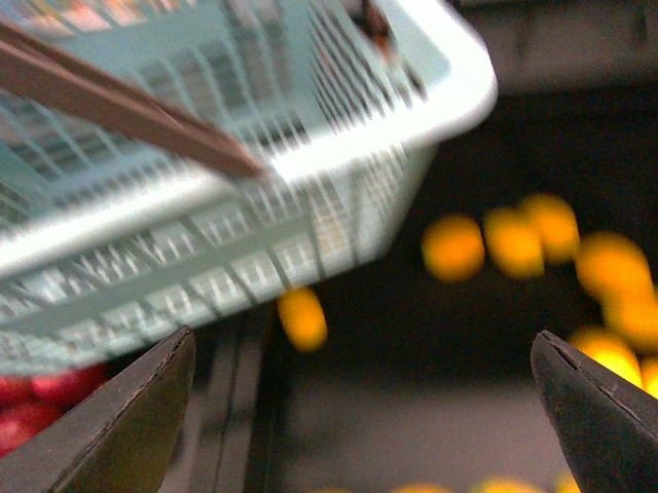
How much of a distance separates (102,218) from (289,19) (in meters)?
0.289

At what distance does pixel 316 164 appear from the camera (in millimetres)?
172

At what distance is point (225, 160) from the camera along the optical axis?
0.156 m

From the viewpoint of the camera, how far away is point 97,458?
64 mm

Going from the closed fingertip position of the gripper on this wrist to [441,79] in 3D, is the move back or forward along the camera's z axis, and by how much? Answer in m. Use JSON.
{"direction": "forward", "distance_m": 0.094}

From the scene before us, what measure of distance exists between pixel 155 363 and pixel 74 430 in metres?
0.019

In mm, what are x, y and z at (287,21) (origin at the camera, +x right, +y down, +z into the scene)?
(-39, -214, 376)

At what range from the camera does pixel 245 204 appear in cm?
19.0

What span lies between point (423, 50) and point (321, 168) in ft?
0.305

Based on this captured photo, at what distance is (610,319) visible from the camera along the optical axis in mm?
459

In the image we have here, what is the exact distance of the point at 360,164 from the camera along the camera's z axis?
180mm

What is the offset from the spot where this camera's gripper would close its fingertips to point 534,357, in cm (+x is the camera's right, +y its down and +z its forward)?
(4.3, 0.4, 0.0)

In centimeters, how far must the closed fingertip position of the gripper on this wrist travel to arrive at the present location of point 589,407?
4.9

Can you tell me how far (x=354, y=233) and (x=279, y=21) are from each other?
0.790 ft

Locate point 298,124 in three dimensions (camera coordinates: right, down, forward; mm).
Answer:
(-35, -144, 463)

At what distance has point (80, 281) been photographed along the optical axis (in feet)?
0.677

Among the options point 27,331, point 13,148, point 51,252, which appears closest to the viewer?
point 51,252

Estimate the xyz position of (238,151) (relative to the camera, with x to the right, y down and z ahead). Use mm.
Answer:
(-36, -39, 160)

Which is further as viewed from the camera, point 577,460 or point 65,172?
point 65,172

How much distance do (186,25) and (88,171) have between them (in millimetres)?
178

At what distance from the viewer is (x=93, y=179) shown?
0.429 m

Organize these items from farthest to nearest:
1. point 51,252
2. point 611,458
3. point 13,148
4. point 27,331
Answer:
1. point 13,148
2. point 27,331
3. point 51,252
4. point 611,458

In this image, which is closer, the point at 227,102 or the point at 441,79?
the point at 441,79

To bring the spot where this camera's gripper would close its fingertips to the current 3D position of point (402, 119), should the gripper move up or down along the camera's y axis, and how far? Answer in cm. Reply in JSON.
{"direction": "up", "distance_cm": 8.1}

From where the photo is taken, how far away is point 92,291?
0.719 feet

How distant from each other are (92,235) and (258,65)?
0.316 metres

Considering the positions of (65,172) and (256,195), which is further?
(65,172)
